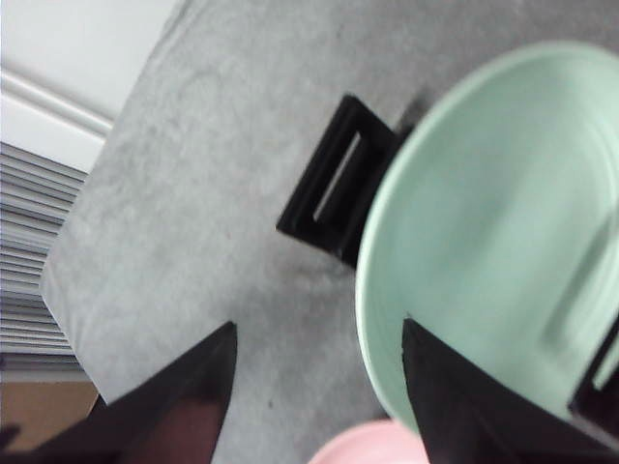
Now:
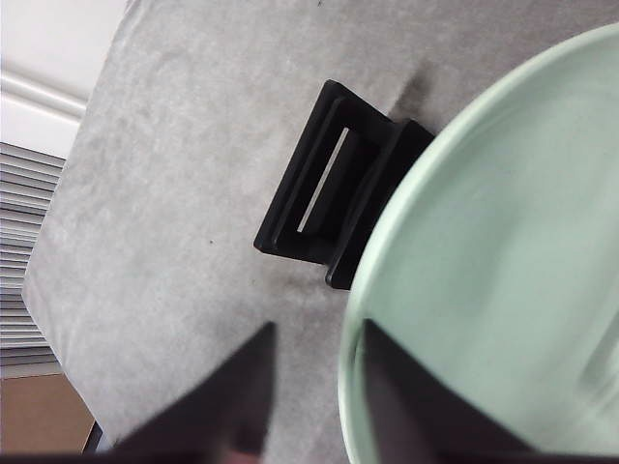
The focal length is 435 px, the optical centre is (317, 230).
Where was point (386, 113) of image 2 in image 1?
[390, 128]
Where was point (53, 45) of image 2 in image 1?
[81, 62]
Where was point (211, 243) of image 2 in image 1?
[229, 236]
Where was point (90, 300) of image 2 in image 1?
[108, 289]
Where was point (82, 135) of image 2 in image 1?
[112, 140]
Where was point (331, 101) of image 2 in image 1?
[346, 112]
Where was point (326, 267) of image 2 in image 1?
[333, 255]
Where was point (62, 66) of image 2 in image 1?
[86, 81]
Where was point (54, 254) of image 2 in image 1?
[76, 248]
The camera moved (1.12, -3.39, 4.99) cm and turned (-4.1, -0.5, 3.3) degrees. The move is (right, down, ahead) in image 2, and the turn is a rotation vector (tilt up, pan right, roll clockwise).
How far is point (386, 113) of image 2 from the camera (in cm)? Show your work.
Match in image 1: (390, 128)
Lens distortion: small
Without the rotation = (390, 128) rotated by (4.1, 0.5, -3.3) degrees = (388, 90)
Parallax in y = 90 − 113 = -23 px
Pixels from centre = 90 − 230 = -140 px
Depth = (focal length × move down − pixels from centre × move ahead) ÷ parallax = (435 × (-3.39) − (-140) × 4.99) ÷ (-23) = (-1474.65 − (-698.6)) ÷ (-23) = -776.05 ÷ (-23) = 33.7 cm
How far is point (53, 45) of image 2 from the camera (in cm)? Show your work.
Match in image 1: (81, 62)
Lens distortion: small
Without the rotation = (81, 62) rotated by (4.1, 0.5, -3.3) degrees = (69, 40)
Parallax in x = 69 − 53 = 16 px
Pixels from centre = 69 − 317 = -248 px
Depth = (focal length × move right − pixels from centre × move ahead) ÷ parallax = (435 × 1.12 − (-248) × 4.99) ÷ 16 = (487.2 − (-1237.52)) ÷ 16 = 1724.72 ÷ 16 = 107.8 cm
